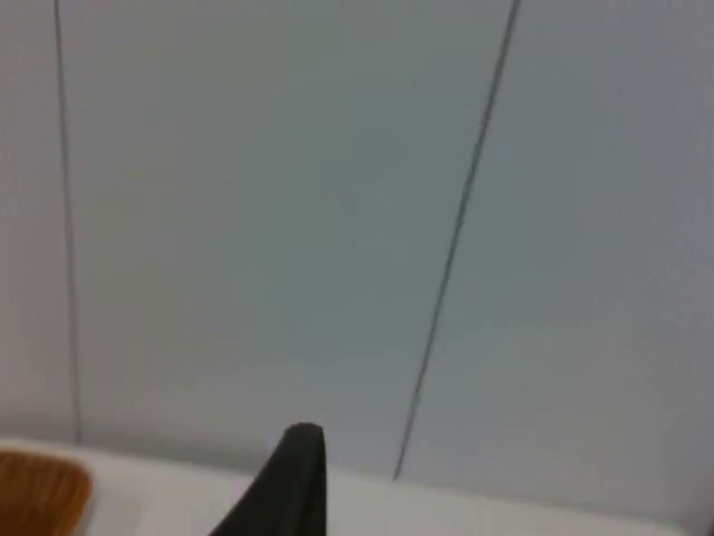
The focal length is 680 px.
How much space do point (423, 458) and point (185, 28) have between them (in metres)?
0.545

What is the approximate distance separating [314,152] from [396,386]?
293mm

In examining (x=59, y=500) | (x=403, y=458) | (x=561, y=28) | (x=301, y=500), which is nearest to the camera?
(x=301, y=500)

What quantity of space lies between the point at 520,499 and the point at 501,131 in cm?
46.1

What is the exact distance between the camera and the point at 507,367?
75.1cm

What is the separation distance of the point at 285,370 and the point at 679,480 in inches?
18.94

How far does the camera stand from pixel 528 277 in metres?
0.688

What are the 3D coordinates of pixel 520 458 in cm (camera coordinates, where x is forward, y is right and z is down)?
(81.4, 19.6, 20.4)

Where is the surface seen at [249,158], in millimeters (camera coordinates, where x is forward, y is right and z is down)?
(646, -101, -123)

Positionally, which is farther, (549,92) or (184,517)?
(184,517)

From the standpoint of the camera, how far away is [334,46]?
583mm

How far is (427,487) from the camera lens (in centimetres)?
82.4

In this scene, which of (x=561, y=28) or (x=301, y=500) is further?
(x=561, y=28)

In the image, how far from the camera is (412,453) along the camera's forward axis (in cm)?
82.8

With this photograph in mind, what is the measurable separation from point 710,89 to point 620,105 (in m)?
0.071

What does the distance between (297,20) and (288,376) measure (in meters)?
0.392

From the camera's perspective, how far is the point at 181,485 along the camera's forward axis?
0.772 m

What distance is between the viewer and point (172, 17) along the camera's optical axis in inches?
22.97

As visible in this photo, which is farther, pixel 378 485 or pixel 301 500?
pixel 378 485

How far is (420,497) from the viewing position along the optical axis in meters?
0.808

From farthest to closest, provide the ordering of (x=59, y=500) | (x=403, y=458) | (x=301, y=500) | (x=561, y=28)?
(x=403, y=458) → (x=59, y=500) → (x=561, y=28) → (x=301, y=500)

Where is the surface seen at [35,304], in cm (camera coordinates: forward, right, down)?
(76.8, -35.9, 1.9)

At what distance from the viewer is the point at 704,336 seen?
705 mm
